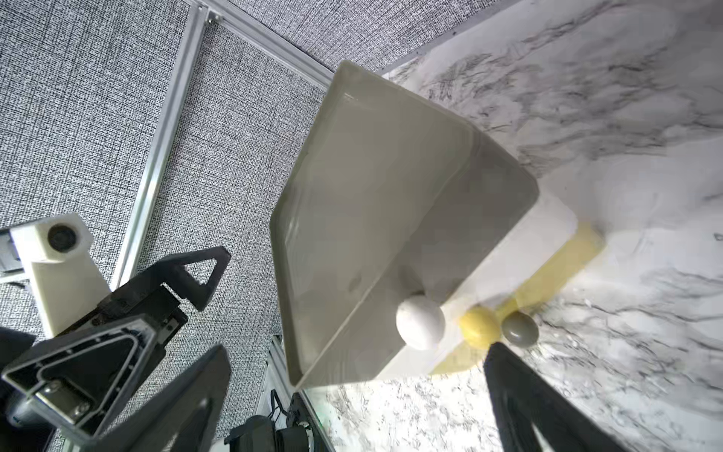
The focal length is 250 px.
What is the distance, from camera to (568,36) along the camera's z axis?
0.959ft

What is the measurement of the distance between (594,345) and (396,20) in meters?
0.520

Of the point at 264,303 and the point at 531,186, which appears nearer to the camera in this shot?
the point at 531,186

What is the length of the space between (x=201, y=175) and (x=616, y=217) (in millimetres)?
705

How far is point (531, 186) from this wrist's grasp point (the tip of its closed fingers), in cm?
12.3

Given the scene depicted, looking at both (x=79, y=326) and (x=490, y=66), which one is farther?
(x=490, y=66)

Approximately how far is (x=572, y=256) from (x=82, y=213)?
0.783 meters

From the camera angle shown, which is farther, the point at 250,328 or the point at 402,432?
the point at 250,328

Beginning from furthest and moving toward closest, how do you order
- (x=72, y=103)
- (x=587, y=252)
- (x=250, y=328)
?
1. (x=250, y=328)
2. (x=72, y=103)
3. (x=587, y=252)

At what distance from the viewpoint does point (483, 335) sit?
0.632 ft

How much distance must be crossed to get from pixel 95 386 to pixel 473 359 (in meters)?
0.316

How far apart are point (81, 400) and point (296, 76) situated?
0.690m

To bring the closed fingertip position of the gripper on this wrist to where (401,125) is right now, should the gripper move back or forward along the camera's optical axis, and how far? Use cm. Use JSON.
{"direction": "forward", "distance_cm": 4.7}

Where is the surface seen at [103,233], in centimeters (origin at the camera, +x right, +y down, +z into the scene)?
(-51.4, 2.7, 52.1)

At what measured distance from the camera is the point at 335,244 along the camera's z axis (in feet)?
0.596

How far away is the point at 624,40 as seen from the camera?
24.8cm

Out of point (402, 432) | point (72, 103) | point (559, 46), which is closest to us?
point (559, 46)

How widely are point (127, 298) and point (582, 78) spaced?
487 mm

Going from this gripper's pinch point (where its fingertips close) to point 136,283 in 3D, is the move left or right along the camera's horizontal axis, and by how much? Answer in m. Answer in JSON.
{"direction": "left", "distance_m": 0.195}

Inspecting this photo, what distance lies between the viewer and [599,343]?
0.214 metres

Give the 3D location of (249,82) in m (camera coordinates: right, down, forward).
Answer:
(-0.250, -0.313, 0.618)

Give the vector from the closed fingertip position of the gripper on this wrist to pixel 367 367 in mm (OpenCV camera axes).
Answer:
(11, 50, 89)

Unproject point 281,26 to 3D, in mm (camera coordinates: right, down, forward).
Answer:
(-162, -411, 578)

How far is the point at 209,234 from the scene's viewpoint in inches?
24.47

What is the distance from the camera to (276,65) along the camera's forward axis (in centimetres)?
64.2

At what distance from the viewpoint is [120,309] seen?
0.207 metres

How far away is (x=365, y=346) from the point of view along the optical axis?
16.5 centimetres
